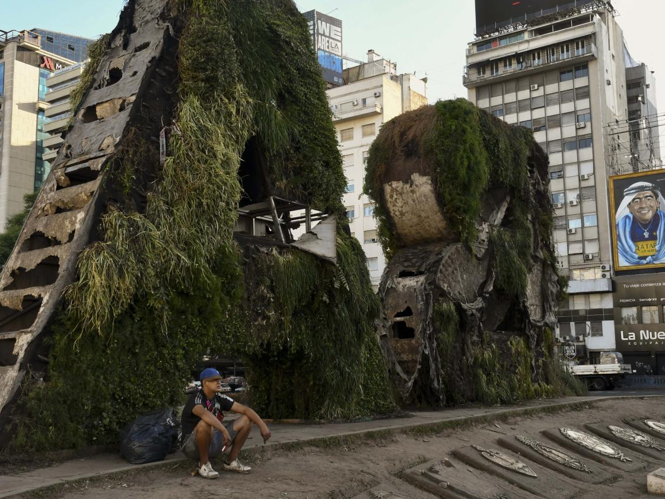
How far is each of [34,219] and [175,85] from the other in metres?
2.56

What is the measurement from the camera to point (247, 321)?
1001 cm

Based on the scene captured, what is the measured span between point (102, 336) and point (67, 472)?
1.62 m

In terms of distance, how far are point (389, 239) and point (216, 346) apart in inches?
348

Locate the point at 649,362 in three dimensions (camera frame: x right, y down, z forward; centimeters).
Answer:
(1987, 711, 4563)

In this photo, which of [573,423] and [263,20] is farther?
[573,423]

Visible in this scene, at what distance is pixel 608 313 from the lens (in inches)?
1895

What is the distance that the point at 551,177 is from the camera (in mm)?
53023

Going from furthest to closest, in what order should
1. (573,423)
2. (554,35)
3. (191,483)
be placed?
(554,35)
(573,423)
(191,483)

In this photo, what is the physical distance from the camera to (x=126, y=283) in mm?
8073

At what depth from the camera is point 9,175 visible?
215 feet

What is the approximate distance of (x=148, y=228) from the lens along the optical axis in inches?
339

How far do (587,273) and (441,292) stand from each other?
37.1 meters

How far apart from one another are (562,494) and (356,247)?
4.94m

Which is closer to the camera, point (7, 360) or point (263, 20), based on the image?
point (7, 360)

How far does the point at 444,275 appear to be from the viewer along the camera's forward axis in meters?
16.0

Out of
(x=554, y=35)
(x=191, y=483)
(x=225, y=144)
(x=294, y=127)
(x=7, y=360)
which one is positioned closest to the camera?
(x=191, y=483)

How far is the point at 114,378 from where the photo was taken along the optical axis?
8.19 meters

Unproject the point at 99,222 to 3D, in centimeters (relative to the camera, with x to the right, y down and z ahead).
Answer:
(-275, -31, 861)

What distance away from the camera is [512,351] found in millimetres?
17387

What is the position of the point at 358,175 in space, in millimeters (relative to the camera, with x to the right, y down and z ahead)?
(1916, -5524, 54742)

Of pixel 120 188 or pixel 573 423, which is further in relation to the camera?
pixel 573 423

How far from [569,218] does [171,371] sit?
4697cm
